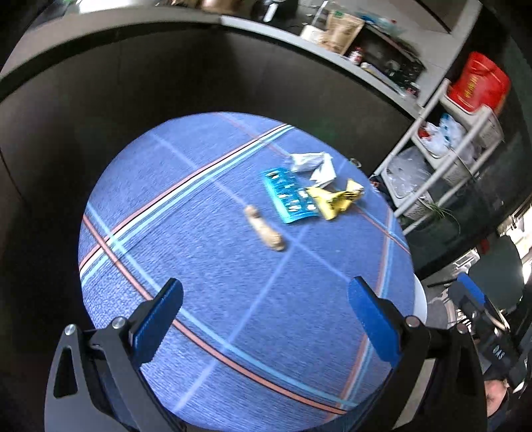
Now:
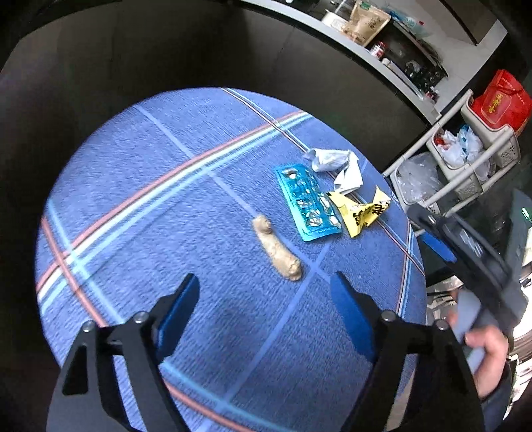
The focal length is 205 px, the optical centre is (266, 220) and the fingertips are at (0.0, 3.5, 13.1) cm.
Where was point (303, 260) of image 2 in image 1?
[286, 237]
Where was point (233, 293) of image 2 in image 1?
[233, 259]
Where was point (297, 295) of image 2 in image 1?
[282, 262]
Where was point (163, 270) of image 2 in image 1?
[182, 244]
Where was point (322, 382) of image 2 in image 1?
[310, 333]
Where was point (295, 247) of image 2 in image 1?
[280, 227]
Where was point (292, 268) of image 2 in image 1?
[273, 239]
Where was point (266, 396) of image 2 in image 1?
[261, 341]
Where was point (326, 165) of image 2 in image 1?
[303, 166]
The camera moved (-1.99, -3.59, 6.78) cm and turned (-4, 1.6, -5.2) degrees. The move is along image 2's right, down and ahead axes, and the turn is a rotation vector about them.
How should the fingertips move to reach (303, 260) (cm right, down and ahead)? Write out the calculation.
Match in image 1: (286, 237)
Lens distortion: small
Without the rotation = (286, 237) rotated by (4, -1.6, 5.2) degrees = (279, 224)
Parallax in y = 224 - 260 = -36 px
Pixels from centre = 224 - 220 = 4 px
Depth = (focal length · move down - pixels from centre · move ahead) / parallax = (205 · (-3.59) - 4 · 6.78) / (-36) = (-735.95 - 27.12) / (-36) = -763.07 / (-36) = 21.2 cm
Right of the camera = (x - centre x) · depth / focal length = (303 - 266) · 21.2 / 205 = 3.8 cm
Down from the camera = (y - centre y) · depth / focal length = (260 - 220) · 21.2 / 205 = 4.1 cm
Offset = (right, down, depth) - fingertips = (3.8, 4.1, 21.2) - (0.0, 3.5, 13.1) = (3.8, 0.6, 8.1) cm
Would closing now pinch that exact spot? no
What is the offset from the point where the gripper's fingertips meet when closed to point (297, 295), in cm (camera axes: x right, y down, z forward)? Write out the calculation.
Match in image 1: (282, 262)
Lens distortion: too large to triangulate
Depth by eye ≈ 18.1 cm
Right of the camera ≈ 2.9 cm
Down from the camera ≈ 7.0 cm
Offset = (right, down, depth) - fingertips = (2.9, 7.0, 18.1) - (0.0, 3.5, 13.1) = (2.9, 3.5, 5.0) cm
Would closing now pinch that exact spot? no
